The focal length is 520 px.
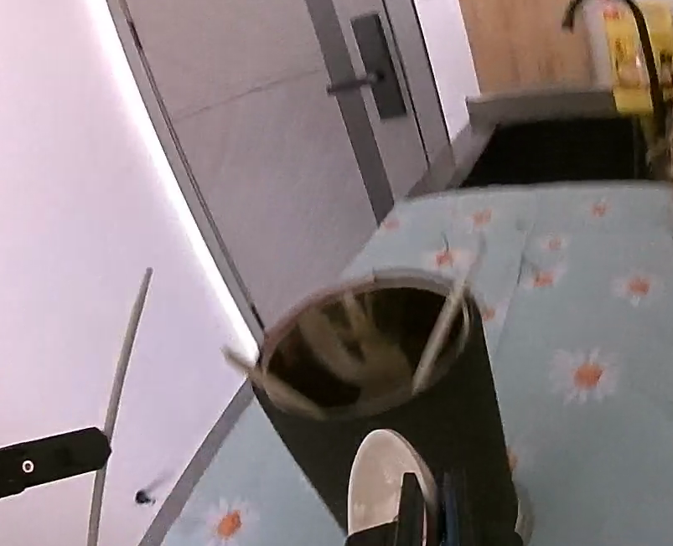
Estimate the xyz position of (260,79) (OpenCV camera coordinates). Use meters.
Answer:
(-0.228, -0.547, 1.370)

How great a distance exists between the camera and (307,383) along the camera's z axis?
0.851 ft

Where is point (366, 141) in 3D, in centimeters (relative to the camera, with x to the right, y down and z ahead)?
(7.1, -35.0, 134.3)

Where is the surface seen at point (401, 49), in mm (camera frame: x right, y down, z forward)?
(133, -543, 1156)

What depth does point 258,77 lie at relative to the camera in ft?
4.496

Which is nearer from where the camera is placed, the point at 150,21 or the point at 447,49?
the point at 447,49

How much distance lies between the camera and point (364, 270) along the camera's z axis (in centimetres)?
63.6

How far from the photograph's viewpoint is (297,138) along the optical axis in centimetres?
142.9

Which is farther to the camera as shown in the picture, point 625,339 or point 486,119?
point 486,119

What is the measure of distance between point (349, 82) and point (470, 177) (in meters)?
0.556

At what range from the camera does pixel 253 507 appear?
36.9 centimetres

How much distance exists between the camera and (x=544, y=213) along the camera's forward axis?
620mm

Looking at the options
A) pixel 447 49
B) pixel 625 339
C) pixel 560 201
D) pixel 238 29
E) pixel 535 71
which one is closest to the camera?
pixel 625 339

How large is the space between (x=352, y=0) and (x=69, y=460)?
47.70 inches

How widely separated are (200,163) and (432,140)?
2.522ft

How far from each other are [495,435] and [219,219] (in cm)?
158.7

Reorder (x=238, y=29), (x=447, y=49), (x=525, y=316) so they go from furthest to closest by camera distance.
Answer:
1. (x=238, y=29)
2. (x=447, y=49)
3. (x=525, y=316)

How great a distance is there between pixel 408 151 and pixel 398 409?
3.900 ft

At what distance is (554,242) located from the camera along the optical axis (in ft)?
1.812

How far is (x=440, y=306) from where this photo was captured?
24.6cm

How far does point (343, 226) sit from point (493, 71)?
2.140 ft

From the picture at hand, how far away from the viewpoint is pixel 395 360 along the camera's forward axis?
26.9 centimetres

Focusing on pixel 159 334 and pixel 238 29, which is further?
pixel 159 334
